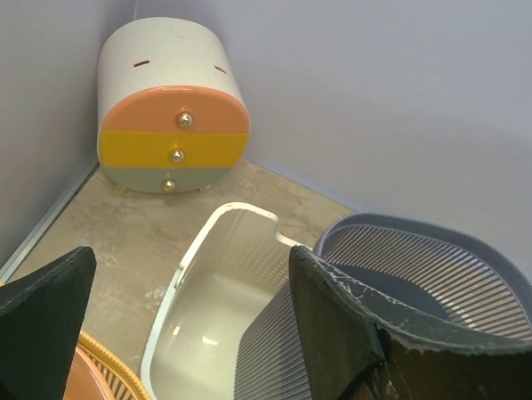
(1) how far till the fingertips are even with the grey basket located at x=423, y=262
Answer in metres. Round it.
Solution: 0.14 metres.
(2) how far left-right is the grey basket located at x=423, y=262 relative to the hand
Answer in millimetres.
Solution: Right by 244 millimetres.
